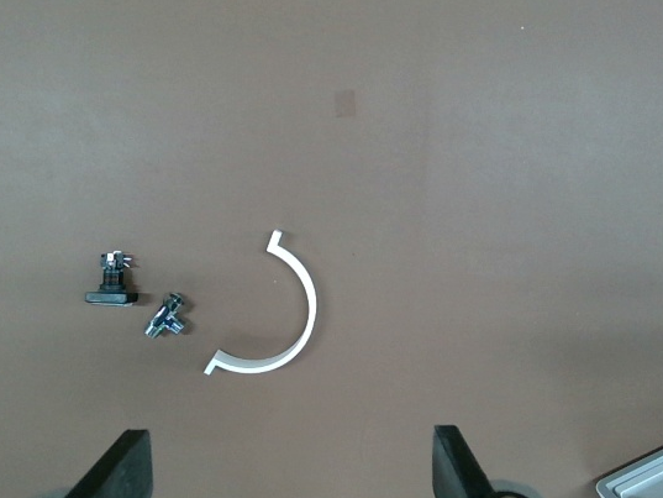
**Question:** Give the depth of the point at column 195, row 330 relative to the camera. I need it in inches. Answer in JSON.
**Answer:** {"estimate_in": 23}

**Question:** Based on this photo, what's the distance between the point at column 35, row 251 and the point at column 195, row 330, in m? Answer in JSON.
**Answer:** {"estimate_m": 0.22}

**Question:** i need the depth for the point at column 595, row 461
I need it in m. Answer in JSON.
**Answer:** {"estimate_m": 0.60}

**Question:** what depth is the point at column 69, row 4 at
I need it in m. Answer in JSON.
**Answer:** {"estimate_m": 0.54}

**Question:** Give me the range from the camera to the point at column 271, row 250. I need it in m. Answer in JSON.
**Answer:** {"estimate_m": 0.56}

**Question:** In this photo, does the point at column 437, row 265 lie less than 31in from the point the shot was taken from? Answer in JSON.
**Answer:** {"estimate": true}

